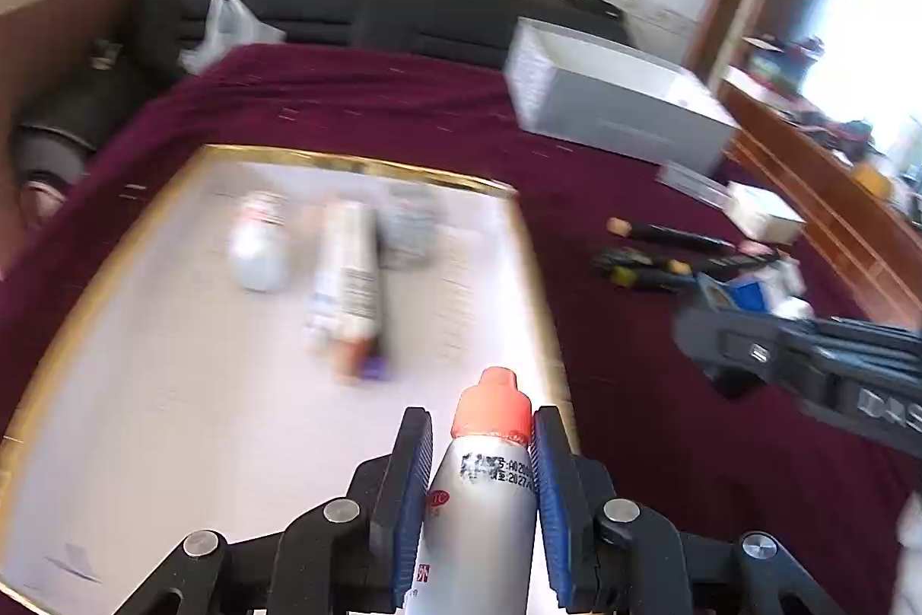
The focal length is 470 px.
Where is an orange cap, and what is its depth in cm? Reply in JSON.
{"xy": [493, 412], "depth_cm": 11.0}
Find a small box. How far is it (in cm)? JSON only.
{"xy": [411, 232], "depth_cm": 27.9}
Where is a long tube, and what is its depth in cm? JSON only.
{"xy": [347, 278], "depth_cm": 23.2}
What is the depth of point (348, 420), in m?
0.205
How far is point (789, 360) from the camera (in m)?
0.110
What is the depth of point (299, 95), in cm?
46.1
